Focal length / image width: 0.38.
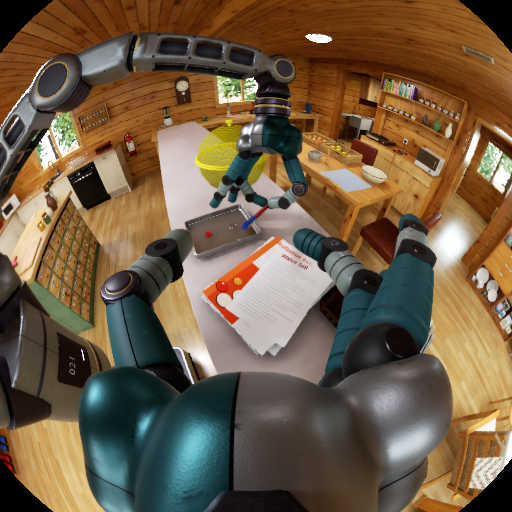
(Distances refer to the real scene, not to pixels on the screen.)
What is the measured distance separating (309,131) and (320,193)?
2.625m

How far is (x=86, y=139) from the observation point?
222.4cm

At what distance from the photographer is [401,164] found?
6.782ft

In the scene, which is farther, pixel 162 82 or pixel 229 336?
pixel 162 82

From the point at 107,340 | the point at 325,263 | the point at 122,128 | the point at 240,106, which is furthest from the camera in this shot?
the point at 240,106

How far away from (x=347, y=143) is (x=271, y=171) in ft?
12.745

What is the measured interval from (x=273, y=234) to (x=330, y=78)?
4.456 m

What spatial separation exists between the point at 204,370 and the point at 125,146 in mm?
3953

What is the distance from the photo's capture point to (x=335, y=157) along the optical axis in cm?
183.7

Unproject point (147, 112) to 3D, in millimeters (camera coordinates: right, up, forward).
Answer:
(-1994, 2637, 2548)

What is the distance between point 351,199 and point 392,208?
1.917 meters

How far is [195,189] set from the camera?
770 mm

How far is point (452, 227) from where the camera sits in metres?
2.366

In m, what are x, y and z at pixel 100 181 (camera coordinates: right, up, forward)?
(-2.743, 1.314, 2.535)

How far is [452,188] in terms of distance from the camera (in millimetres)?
1906

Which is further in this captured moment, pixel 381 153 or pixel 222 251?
pixel 381 153

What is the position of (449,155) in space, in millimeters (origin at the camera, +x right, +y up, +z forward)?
(2724, 1415, 1532)

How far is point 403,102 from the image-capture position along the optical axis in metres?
1.751

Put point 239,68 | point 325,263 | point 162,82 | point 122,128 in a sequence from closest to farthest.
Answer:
1. point 325,263
2. point 239,68
3. point 162,82
4. point 122,128

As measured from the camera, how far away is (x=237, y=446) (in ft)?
0.072

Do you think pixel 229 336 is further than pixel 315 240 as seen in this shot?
Yes

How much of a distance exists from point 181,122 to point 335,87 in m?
3.189

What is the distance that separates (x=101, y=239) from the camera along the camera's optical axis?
2.220 m
